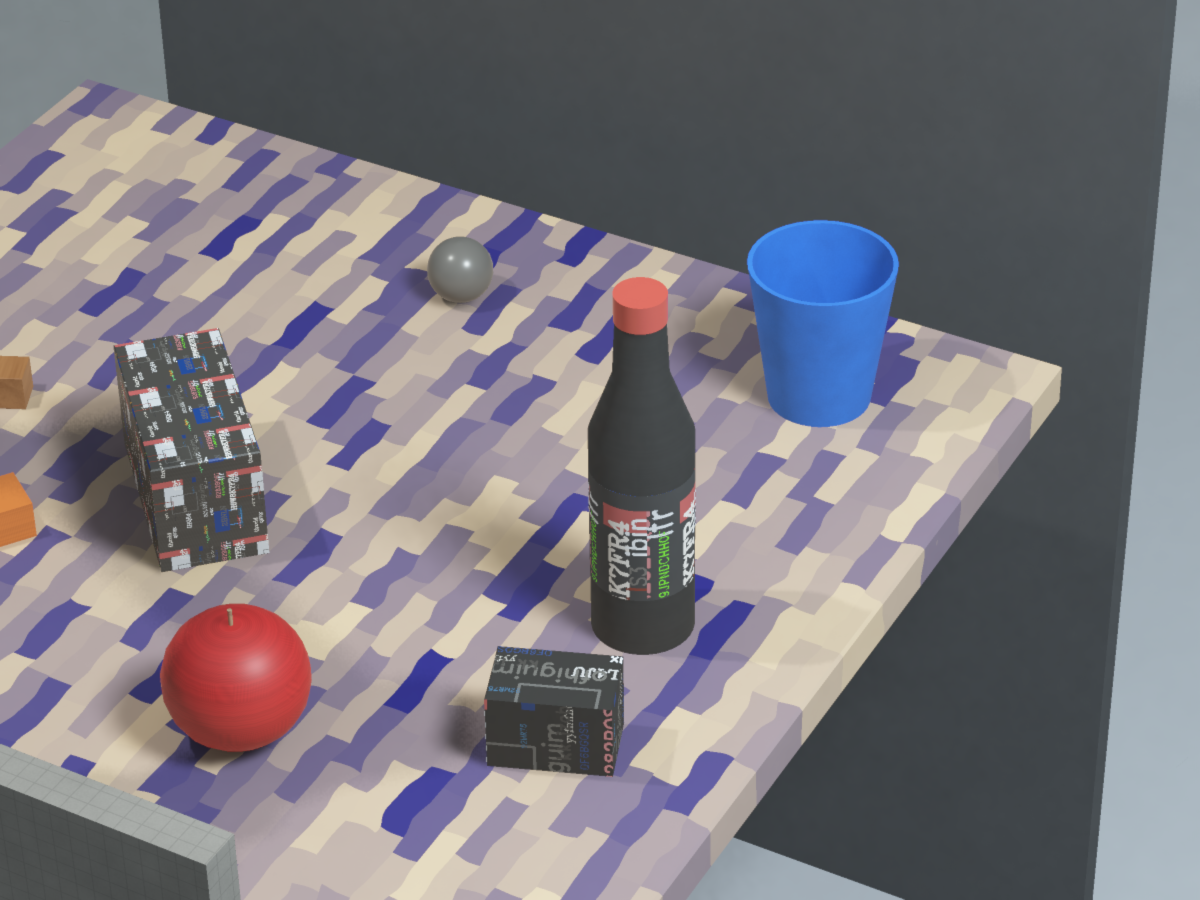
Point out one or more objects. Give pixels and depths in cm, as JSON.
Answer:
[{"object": "box", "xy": [554, 711], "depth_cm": 199.3}, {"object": "ball", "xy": [460, 269], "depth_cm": 235.0}]

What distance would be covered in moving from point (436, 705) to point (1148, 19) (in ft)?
2.062

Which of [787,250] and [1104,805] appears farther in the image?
[1104,805]

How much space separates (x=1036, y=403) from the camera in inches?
90.18

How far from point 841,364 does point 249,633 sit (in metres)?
0.436

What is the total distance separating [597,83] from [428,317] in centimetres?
25.0

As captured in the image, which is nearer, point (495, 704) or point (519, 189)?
point (495, 704)

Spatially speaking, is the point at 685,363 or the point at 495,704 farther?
the point at 685,363

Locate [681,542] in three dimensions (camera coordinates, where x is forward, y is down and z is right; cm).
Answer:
(206.0, 5.2, 4.6)

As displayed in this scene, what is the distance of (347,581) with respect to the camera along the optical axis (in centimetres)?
215.4

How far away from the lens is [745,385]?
2.303 meters

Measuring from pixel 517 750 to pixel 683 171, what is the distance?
63.0cm

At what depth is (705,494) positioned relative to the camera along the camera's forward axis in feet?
7.269

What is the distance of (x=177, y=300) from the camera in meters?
2.385

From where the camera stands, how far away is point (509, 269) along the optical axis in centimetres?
240.8

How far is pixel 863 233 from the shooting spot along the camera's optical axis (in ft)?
7.410

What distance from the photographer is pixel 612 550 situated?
205.8cm

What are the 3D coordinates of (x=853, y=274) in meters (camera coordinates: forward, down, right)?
(2.276, -0.109, 0.157)
